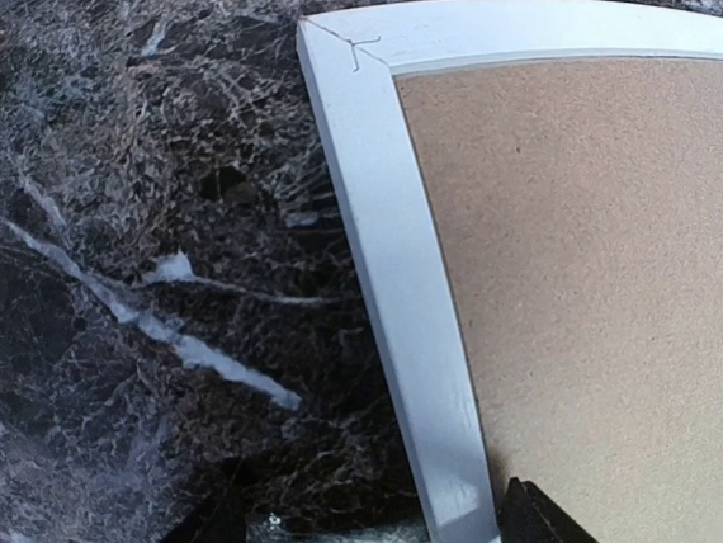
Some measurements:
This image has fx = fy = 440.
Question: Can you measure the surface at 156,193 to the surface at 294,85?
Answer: About 4 cm.

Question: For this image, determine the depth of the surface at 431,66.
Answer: 9 cm.

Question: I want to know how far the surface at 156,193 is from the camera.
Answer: Roughly 9 cm.

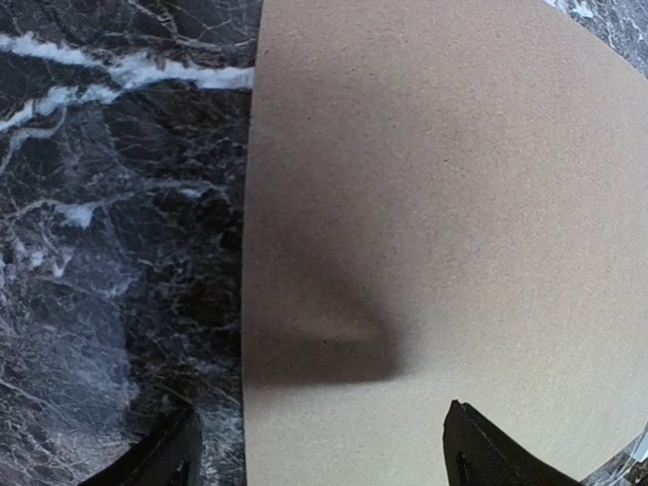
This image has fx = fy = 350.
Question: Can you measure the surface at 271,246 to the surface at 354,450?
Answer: About 8 cm.

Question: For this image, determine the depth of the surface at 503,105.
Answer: 10 cm.

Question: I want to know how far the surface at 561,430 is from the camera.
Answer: Roughly 15 cm.

